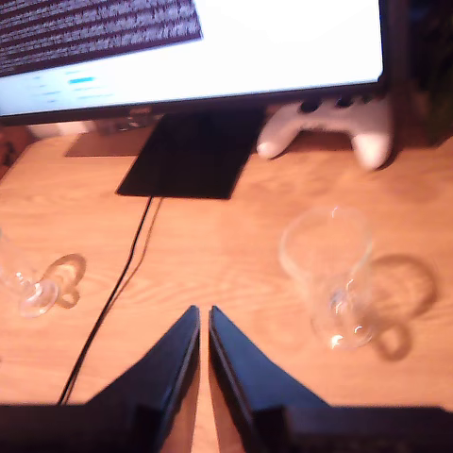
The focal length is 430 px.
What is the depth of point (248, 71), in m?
0.425
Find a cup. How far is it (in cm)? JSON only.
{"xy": [326, 245], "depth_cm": 43.9}
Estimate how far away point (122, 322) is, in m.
0.472
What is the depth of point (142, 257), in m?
0.525
